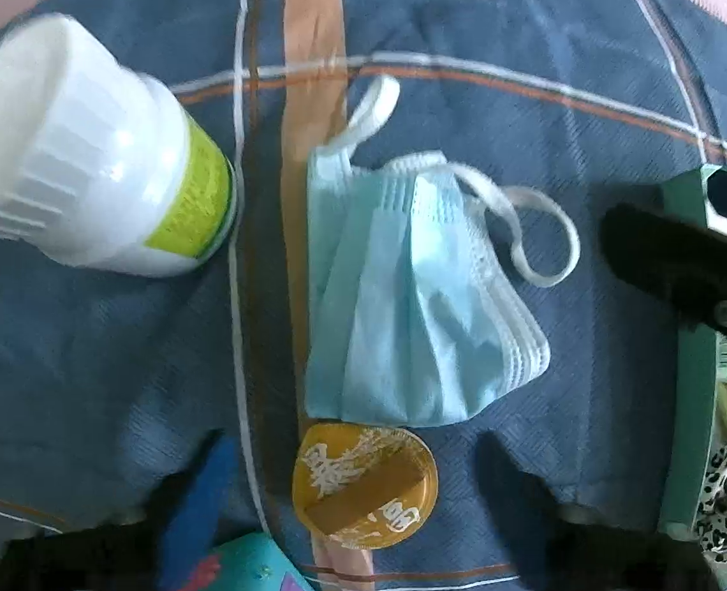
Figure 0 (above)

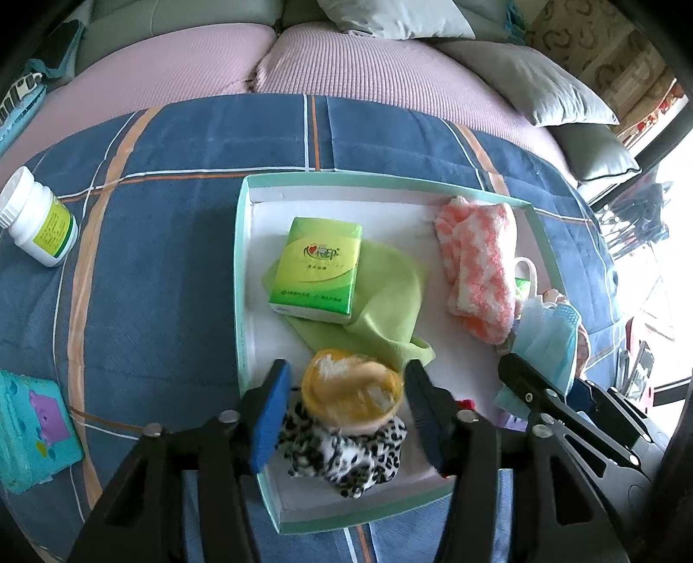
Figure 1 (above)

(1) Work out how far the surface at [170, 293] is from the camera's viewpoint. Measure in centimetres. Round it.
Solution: 14
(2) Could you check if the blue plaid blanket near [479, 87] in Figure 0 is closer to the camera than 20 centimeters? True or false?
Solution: true
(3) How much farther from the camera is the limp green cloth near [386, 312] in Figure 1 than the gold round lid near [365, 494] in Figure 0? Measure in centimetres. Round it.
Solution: 3
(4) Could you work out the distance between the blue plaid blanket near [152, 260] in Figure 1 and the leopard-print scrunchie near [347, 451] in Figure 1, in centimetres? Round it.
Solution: 17
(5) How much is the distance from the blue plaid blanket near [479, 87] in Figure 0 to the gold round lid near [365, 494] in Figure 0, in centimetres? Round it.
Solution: 15
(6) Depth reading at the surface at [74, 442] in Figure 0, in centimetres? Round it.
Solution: 13
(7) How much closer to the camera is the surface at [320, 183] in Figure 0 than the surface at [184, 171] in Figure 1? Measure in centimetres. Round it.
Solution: 4
